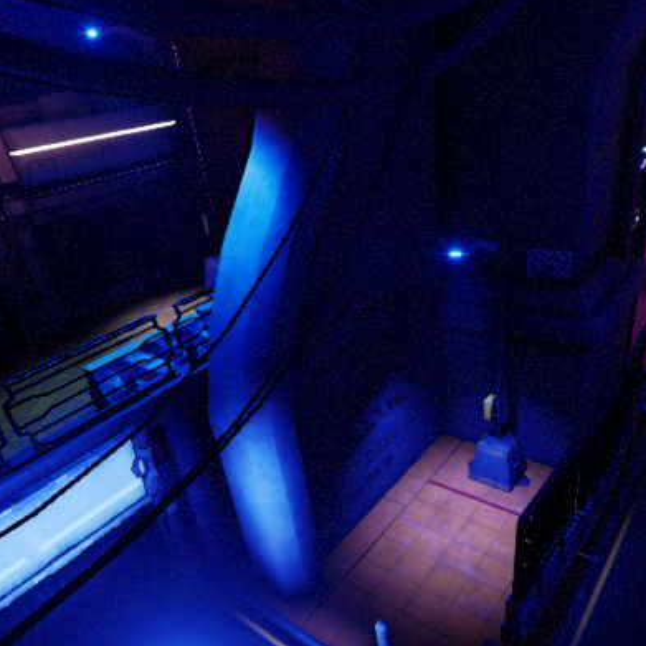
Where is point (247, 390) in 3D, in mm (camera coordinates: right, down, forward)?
(-1222, 1121, 8362)

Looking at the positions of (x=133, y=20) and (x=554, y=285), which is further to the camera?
(x=554, y=285)

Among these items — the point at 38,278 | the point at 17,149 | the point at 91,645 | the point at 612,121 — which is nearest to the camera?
the point at 91,645

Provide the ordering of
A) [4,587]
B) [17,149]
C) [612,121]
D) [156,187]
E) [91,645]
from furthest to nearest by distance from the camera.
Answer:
[156,187]
[17,149]
[612,121]
[91,645]
[4,587]

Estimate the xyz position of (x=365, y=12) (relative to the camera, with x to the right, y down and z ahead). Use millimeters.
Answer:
(301, -2178, 4062)

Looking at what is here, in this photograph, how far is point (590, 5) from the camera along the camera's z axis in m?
9.45

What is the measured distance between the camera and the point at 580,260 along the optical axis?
11075mm

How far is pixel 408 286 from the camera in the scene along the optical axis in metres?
11.8

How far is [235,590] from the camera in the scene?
34.3 feet

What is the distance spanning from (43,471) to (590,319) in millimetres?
10298

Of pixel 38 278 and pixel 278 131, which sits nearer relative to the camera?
pixel 278 131

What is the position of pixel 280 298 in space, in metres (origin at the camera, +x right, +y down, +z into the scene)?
(-0.67, -0.34, 8.25)

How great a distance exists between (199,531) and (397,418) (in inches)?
202

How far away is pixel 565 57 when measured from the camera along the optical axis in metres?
9.92

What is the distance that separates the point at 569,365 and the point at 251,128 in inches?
356

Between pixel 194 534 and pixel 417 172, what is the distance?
28.9 feet

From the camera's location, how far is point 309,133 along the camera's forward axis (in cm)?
846

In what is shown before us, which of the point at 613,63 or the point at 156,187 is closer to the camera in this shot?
the point at 613,63

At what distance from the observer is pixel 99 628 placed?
9.67m

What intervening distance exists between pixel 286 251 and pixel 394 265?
3577mm

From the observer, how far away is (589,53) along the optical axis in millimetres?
9680

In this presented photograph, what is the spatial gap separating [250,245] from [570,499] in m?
7.42

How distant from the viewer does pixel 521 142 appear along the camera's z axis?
10880 millimetres
